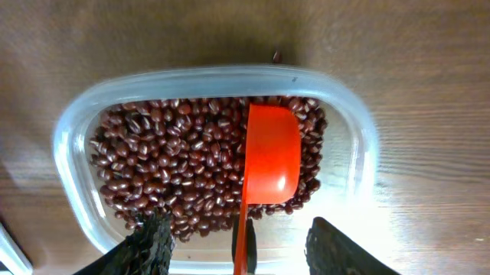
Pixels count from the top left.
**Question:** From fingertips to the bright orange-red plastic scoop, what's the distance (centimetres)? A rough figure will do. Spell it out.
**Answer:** five centimetres

